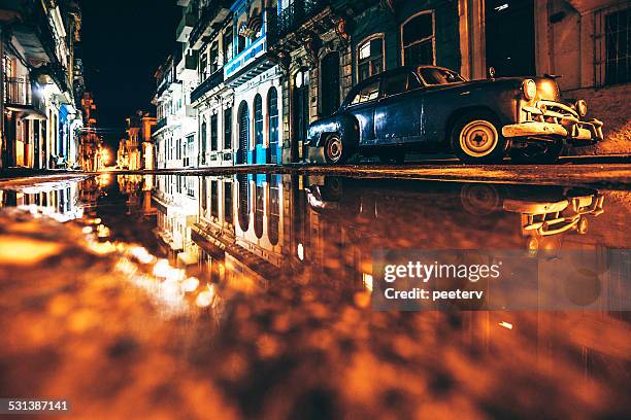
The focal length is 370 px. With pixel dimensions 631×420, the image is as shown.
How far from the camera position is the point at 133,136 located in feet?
215

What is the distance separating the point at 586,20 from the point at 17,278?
10716mm

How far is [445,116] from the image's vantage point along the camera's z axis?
5.95 meters

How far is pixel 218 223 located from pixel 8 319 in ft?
5.39

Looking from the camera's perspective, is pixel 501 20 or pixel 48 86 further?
pixel 48 86

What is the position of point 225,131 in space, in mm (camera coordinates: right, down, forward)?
(-5994, -5240, 24672)

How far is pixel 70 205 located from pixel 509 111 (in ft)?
17.9

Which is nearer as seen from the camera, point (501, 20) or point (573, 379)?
point (573, 379)

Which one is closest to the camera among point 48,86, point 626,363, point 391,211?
point 626,363

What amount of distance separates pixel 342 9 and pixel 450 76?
832 cm

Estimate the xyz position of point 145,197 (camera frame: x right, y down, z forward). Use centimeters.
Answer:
(-191, -15, 418)

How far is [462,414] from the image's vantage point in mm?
515

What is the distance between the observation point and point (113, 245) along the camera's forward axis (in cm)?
156

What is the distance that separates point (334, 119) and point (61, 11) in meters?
26.1

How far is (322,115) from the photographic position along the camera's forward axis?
9180 mm

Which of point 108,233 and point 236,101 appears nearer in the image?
point 108,233

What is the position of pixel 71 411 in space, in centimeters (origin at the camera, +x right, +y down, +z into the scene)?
(-32, 27, 49)

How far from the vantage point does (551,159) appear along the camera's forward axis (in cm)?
667

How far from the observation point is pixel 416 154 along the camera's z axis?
10641 mm

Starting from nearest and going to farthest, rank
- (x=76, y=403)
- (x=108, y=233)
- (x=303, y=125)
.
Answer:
1. (x=76, y=403)
2. (x=108, y=233)
3. (x=303, y=125)

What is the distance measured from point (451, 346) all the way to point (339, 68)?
14.9 meters

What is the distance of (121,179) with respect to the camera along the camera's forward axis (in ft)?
30.9

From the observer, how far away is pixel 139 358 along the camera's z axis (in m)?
0.62
